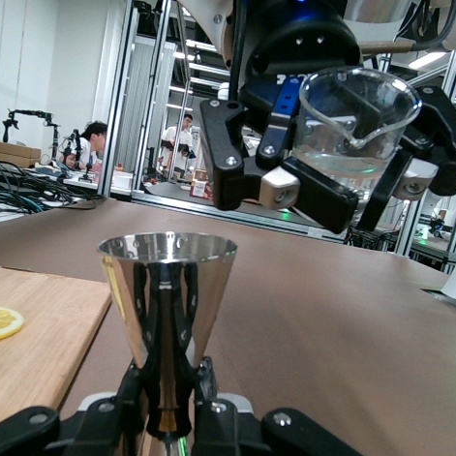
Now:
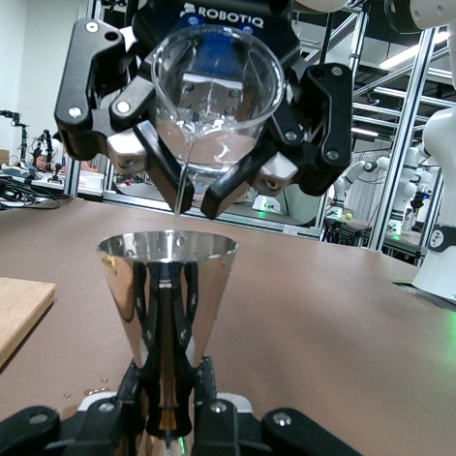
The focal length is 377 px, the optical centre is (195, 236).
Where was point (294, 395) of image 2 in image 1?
[335, 392]
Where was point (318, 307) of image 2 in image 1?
[349, 312]
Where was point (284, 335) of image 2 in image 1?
[320, 337]
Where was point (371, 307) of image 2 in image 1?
[401, 313]
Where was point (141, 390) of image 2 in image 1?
on the gripper
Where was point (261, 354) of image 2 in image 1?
[302, 354]
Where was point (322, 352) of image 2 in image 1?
[357, 355]
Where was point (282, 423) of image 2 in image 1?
on the gripper
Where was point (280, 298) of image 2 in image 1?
[313, 302]
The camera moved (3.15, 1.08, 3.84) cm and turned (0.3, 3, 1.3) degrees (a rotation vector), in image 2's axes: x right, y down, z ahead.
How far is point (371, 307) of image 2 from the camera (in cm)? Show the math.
In image 1: (401, 313)
Lens distortion: small
With the camera's turn undone = (401, 313) rotated by (-0.3, -3, -1.3) degrees = (378, 309)
Shift in x = 378 − 371 = 7 px, too small to triangulate
Depth by eye ≈ 61.3 cm
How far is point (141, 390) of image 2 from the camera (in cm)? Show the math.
In image 1: it moves with the camera, so can't triangulate
Depth by eye ≈ 14.0 cm
